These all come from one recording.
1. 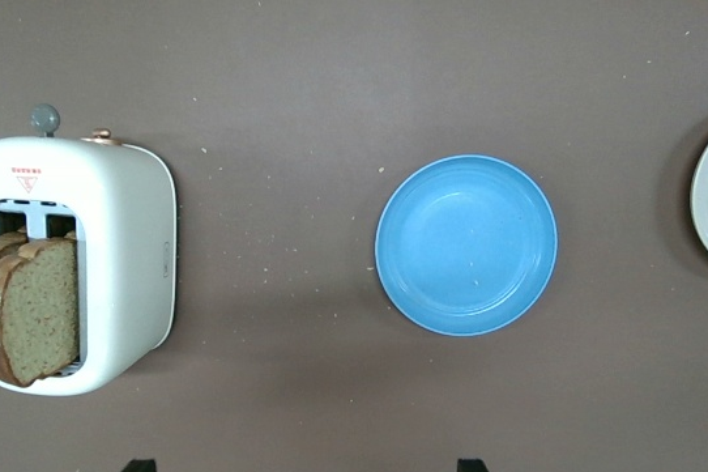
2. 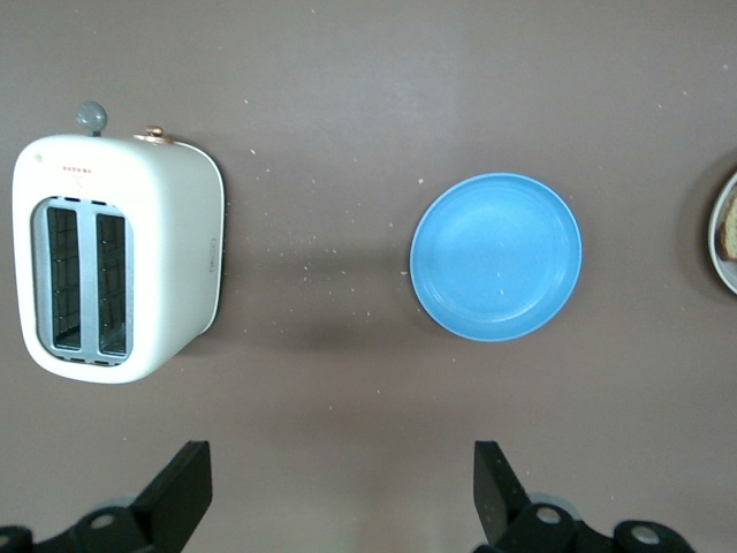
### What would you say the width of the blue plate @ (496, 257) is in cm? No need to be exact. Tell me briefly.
From the image, the width of the blue plate @ (496, 257) is estimated at 20 cm.

